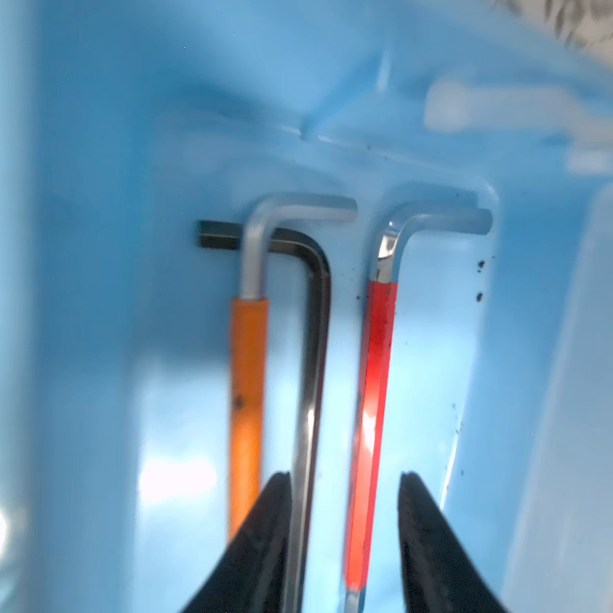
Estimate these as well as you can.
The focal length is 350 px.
Prompt: Suppose a light puff of air blows the orange-sleeved hex key at (249, 369) slightly toward the camera's left. Do the orange-sleeved hex key at (249, 369) and the red-sleeved hex key at (375, 369) end up further apart or closer together?
Response: further apart

Prompt: Seen from the camera, does reaching the orange-sleeved hex key at (249, 369) from its right put the hand between the red-sleeved hex key at (375, 369) and the orange-sleeved hex key at (249, 369)?
Response: yes

